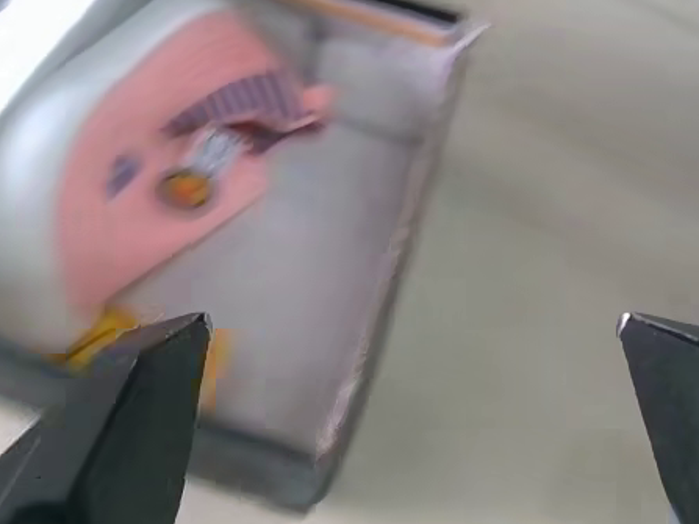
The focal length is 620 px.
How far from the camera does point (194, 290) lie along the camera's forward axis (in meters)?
0.216

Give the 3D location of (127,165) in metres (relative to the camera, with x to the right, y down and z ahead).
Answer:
(-0.074, -0.032, 0.210)

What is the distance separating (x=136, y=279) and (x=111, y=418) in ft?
0.511

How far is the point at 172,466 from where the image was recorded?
84 mm

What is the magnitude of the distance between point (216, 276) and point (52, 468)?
160 millimetres

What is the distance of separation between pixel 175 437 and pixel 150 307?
134 millimetres

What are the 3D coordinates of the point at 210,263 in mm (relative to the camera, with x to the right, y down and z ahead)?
(-49, 1, 221)

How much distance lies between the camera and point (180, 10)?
218 mm

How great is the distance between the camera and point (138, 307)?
211 millimetres

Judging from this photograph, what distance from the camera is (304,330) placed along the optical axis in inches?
8.45

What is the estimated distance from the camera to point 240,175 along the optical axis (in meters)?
0.234

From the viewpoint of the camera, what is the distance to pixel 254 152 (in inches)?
9.45

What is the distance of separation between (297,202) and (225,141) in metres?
0.034

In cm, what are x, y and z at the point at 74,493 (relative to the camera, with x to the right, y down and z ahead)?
(-2.7, 2.3, 5.9)

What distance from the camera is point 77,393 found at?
0.234 feet

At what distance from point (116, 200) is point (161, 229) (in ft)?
0.062

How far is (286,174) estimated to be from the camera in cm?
24.2
